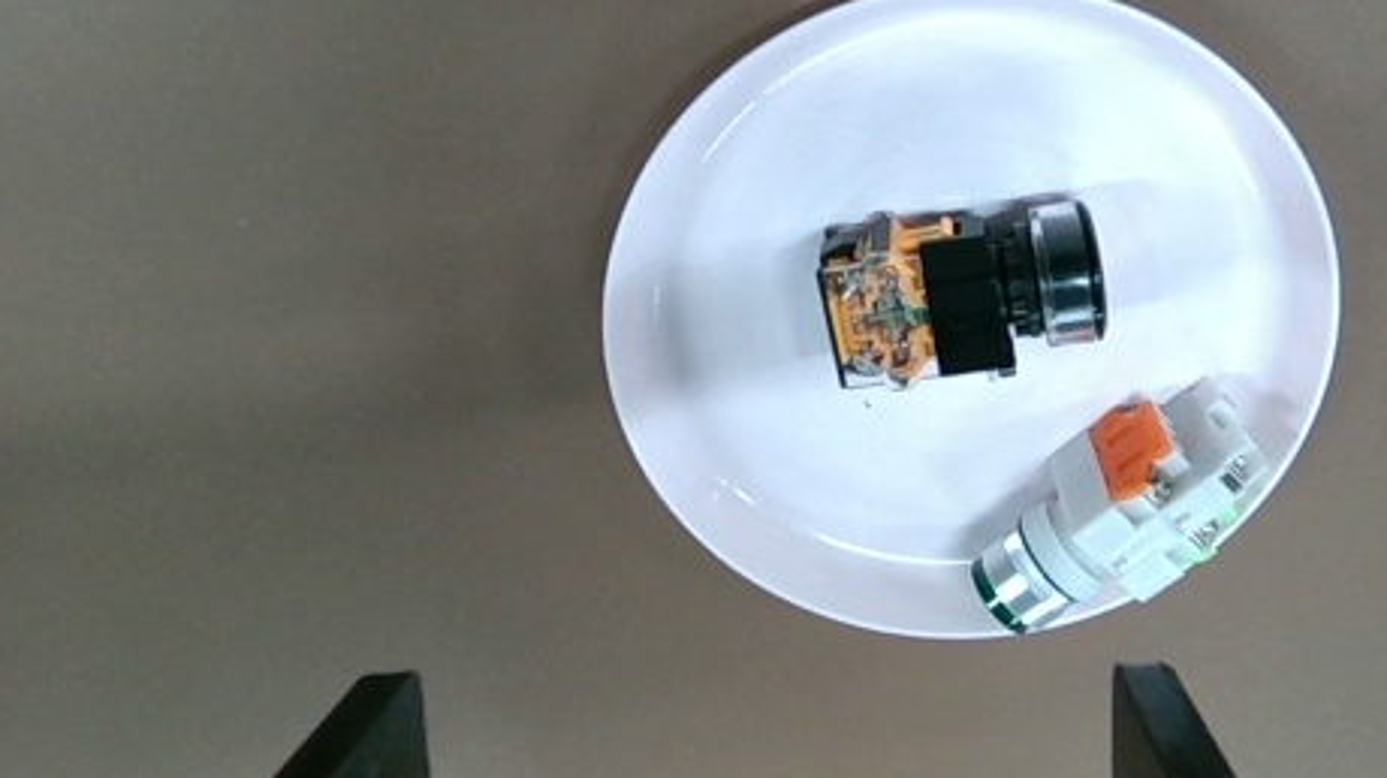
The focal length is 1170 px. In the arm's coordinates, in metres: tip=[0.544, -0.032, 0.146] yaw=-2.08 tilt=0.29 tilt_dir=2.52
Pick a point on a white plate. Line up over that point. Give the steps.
White plate: at (936, 94)
Spot straight below the gripper: (814, 267)
Offset right in the picture ≈ 0.030 m
Offset up in the picture ≈ 0.047 m
Picture right, in the arm's axes = (cos(yaw), sin(yaw)) = (cos(-2.08), sin(-2.08)) = (-0.487, -0.873)
Picture up, in the arm's axes = (-sin(yaw), cos(yaw)) = (0.873, -0.487)
Move = offset right * picture right + offset up * picture up = 0.030 * (-0.487, -0.873) + 0.047 * (0.873, -0.487) = (0.026, -0.049) m
New position = tip + move = (0.544, -0.032) + (0.026, -0.049) = (0.570, -0.081) m
Length of the move = sqrt(0.026^2 + (-0.049)^2) = 0.055 m
Already lined up (within 0.02 m)? 0.055 >= 0.02, so no
